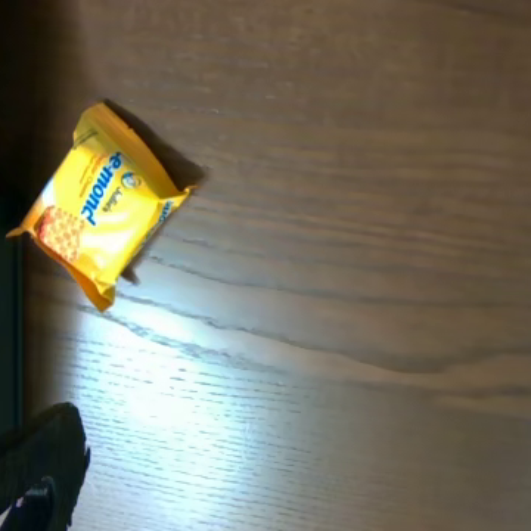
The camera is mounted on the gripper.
<question>what's the side-to-side gap from the fingers to the crinkled yellow snack packet near 111,196
a) 9.1cm left b) 9.1cm right</question>
<answer>a)</answer>
<question>how far is the crinkled yellow snack packet near 111,196 in front of gripper along the direction its pointing
a) 8.4cm b) 13.9cm c) 5.0cm</question>
<answer>b)</answer>
<question>What's the gripper-frame vertical offset between the gripper's line and the crinkled yellow snack packet near 111,196?</question>
<answer>0.8cm up.</answer>
